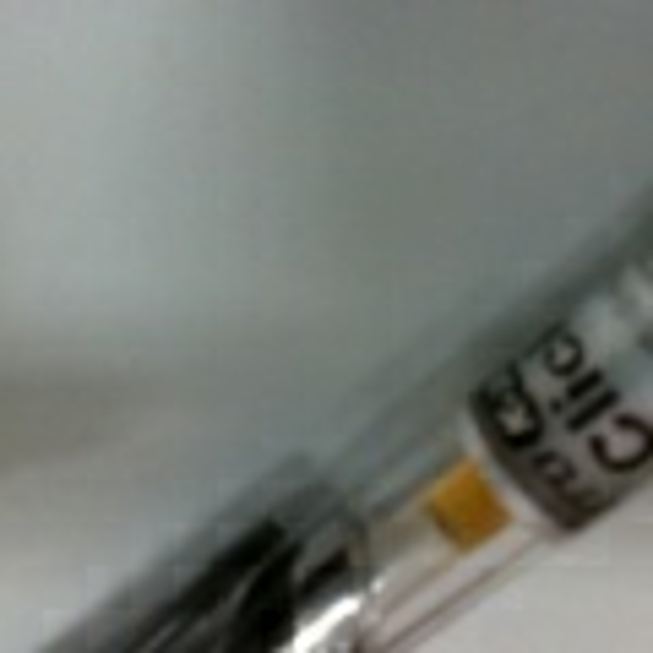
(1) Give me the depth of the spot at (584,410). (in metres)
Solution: around 0.050m
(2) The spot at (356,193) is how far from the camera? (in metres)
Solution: around 0.055m
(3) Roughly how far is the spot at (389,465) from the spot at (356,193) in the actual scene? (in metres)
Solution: around 0.020m
